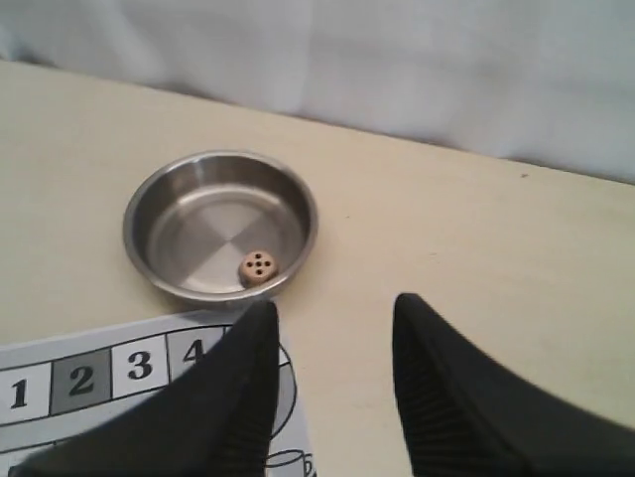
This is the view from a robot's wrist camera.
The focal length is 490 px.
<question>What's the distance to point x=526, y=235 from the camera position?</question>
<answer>~20.6 inches</answer>
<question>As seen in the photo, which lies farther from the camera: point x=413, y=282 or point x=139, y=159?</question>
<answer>point x=139, y=159</answer>
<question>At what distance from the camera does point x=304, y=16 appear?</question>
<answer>~20.5 inches</answer>
